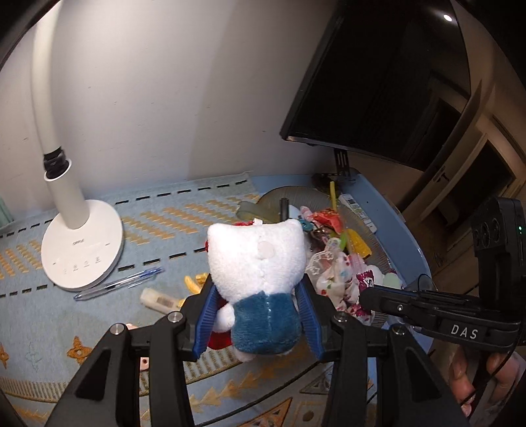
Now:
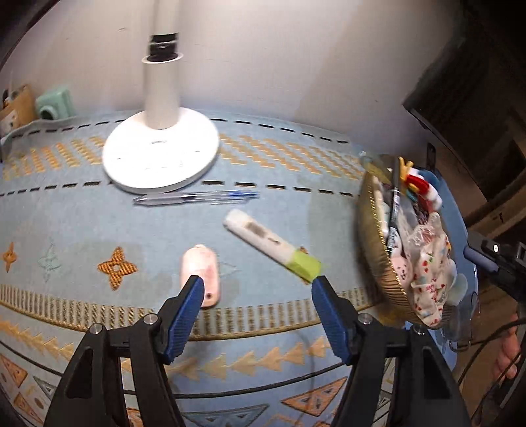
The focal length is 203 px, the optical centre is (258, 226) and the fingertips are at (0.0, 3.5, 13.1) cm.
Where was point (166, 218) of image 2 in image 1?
[100, 307]
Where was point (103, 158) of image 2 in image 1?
[42, 264]
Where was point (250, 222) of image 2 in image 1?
[159, 297]
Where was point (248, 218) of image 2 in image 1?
[157, 294]
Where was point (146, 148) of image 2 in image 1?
[70, 249]
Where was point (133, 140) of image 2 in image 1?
[59, 243]
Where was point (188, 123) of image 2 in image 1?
[96, 217]
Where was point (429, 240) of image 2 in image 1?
[329, 265]
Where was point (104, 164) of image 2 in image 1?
[45, 269]
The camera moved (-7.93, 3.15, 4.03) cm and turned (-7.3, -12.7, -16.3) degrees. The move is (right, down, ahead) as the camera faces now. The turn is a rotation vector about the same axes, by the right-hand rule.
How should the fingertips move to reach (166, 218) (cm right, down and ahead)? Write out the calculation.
Same point in image 1: (100, 307)
Lens distortion: too large to triangulate
Depth ≈ 19.9 cm
Right of the camera ≈ -9.7 cm
Down from the camera ≈ -0.9 cm
From the fingertips = (right, down, depth) - fingertips = (-9.7, -0.9, 19.9) - (0.0, 3.5, 13.1) = (-9.7, -4.4, 6.8) cm
Between the fingers? no
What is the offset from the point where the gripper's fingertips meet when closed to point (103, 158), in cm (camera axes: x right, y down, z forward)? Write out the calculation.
Same point in image 1: (42, 264)
Lens distortion: too large to triangulate
Depth ≈ 18.6 cm
Right of the camera ≈ -19.2 cm
Down from the camera ≈ -8.4 cm
From the fingertips = (right, down, depth) - fingertips = (-19.2, -8.4, 18.6) - (0.0, 3.5, 13.1) = (-19.2, -11.9, 5.5) cm
Between the fingers? no
